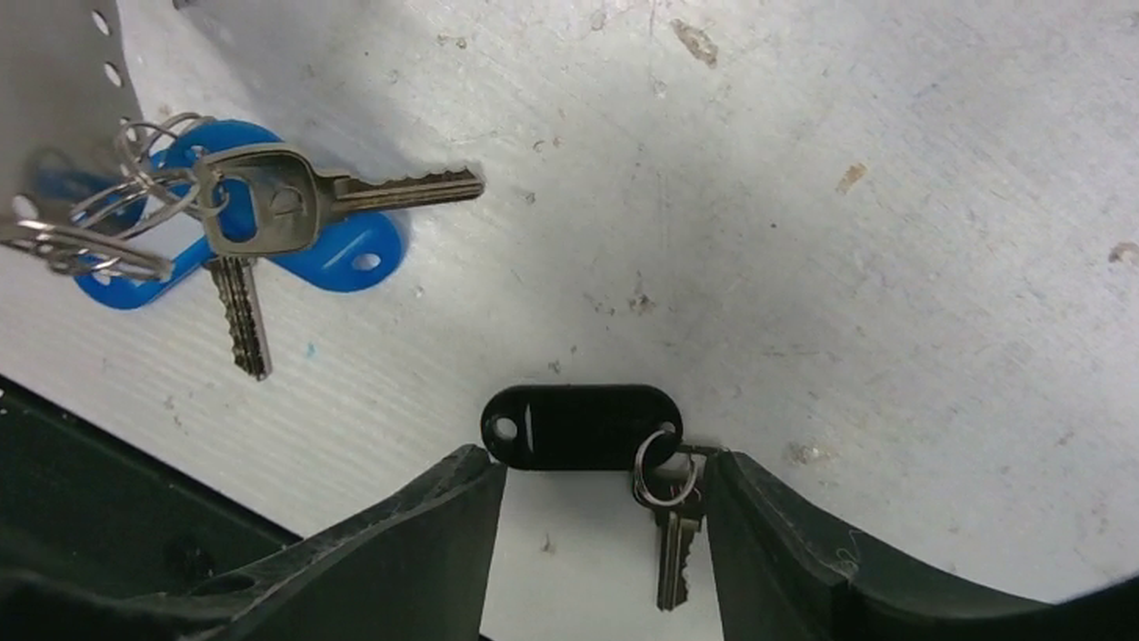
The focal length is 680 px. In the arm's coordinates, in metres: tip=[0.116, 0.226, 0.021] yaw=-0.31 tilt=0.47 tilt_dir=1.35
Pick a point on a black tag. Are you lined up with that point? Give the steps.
Black tag: pixel (555, 427)
Spot straight below the gripper: (601, 429)
Error right in the image ~ -0.011 m
Error up in the image ~ 0.001 m
Image right, in the arm's axes = (cos(yaw), sin(yaw)) = (cos(-0.31), sin(-0.31)) = (0.952, -0.305)
Image up, in the arm's axes = (-sin(yaw), cos(yaw)) = (0.305, 0.952)
Move = error right * image right + error up * image up = -0.011 * (0.952, -0.305) + 0.001 * (0.305, 0.952) = (-0.010, 0.004) m
Goal = tip + move = (0.116, 0.226) + (-0.010, 0.004) = (0.106, 0.230) m
Length of the move = sqrt((-0.010)**2 + 0.004**2) = 0.011 m
Lined up (within 0.02 m)? 0.011 < 0.02, so yes
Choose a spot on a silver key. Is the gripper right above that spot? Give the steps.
Silver key: pixel (306, 199)
Spot straight below the gripper: (601, 429)
Error right in the image ~ -0.056 m
Error up in the image ~ 0.056 m
Image right, in the arm's axes = (cos(yaw), sin(yaw)) = (cos(-0.31), sin(-0.31)) = (0.952, -0.305)
Image up, in the arm's axes = (-sin(yaw), cos(yaw)) = (0.305, 0.952)
Move = error right * image right + error up * image up = -0.056 * (0.952, -0.305) + 0.056 * (0.305, 0.952) = (-0.036, 0.070) m
Goal = tip + move = (0.116, 0.226) + (-0.036, 0.070) = (0.080, 0.296) m
Length of the move = sqrt((-0.036)**2 + 0.070**2) = 0.079 m
Lined up (within 0.02 m)? 0.079 >= 0.02, so no
